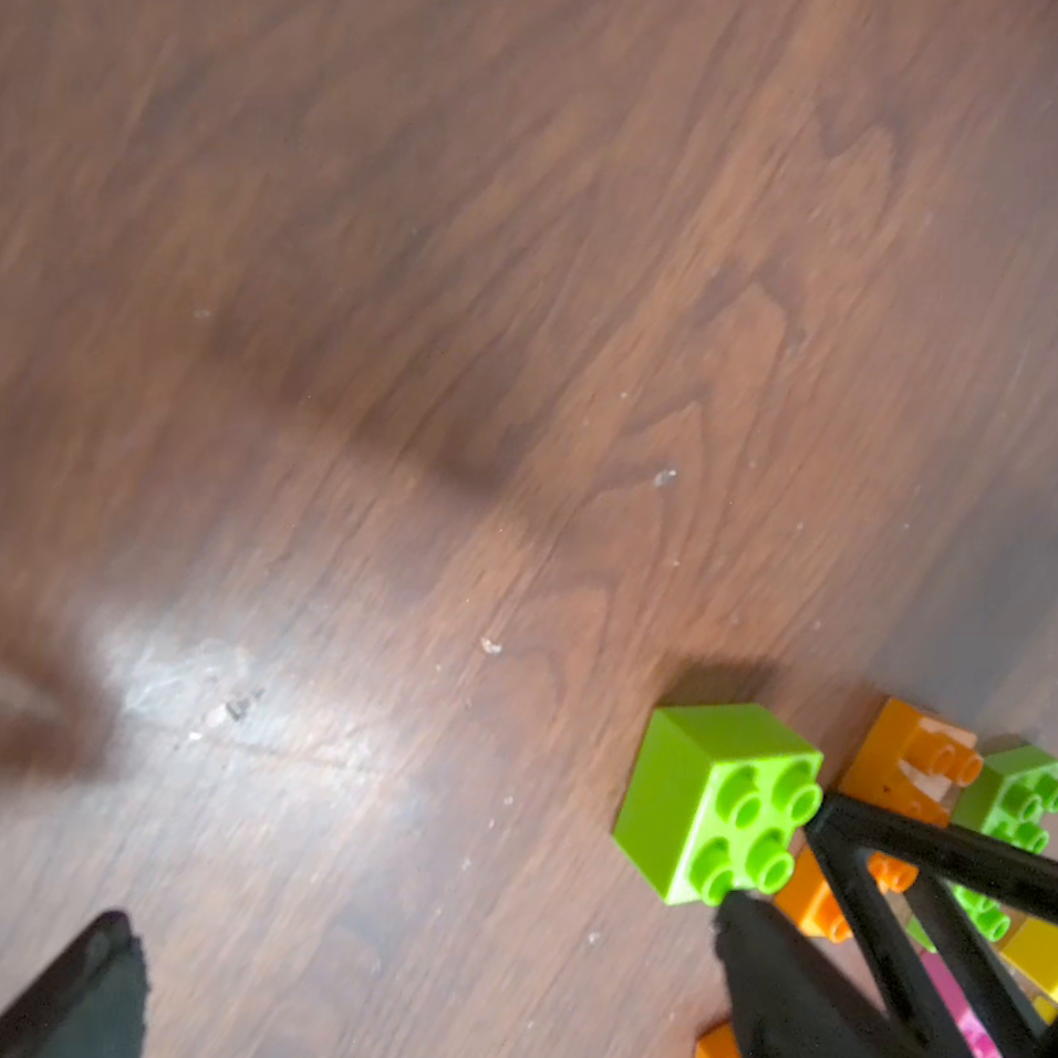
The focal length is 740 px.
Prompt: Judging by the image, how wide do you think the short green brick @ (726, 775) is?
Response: about 3.7 cm

